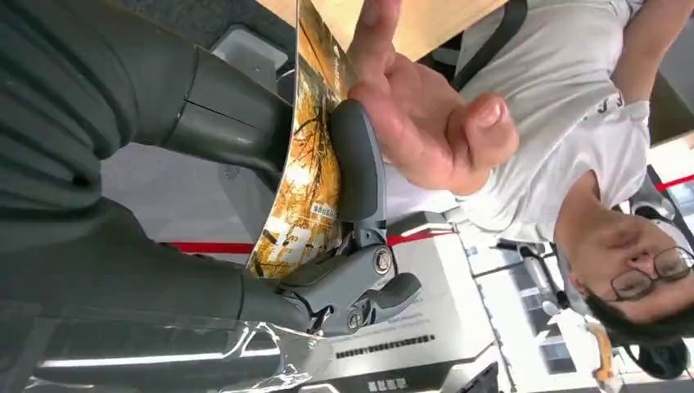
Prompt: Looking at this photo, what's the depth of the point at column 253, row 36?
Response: 136.8 cm

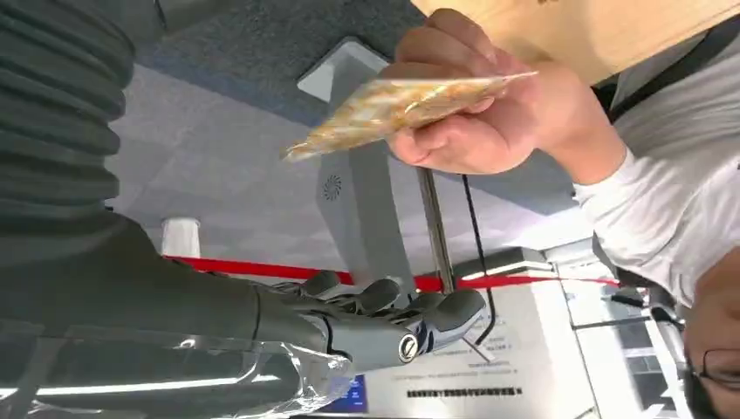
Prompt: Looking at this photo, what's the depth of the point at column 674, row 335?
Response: 152.7 cm

